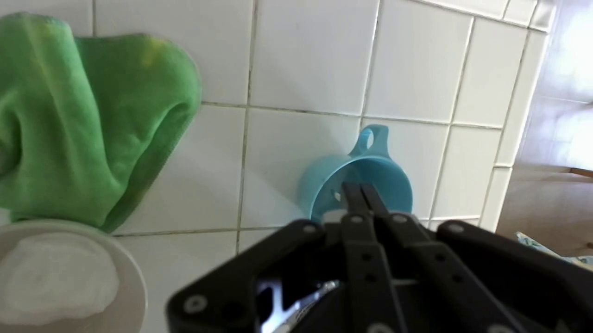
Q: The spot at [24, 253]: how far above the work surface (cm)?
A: 1.9 cm
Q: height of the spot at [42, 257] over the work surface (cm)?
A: 1.8 cm
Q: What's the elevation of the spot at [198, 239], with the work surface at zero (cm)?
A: 0.0 cm
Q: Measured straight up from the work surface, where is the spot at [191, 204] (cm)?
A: 0.0 cm
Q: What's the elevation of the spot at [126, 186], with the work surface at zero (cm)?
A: 1.8 cm
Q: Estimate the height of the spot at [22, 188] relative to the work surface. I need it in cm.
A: 1.9 cm
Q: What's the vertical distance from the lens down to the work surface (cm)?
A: 28.4 cm
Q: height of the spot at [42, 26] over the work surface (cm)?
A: 2.4 cm
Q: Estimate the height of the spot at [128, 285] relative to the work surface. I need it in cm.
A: 2.8 cm
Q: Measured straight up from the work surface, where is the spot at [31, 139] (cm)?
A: 2.3 cm
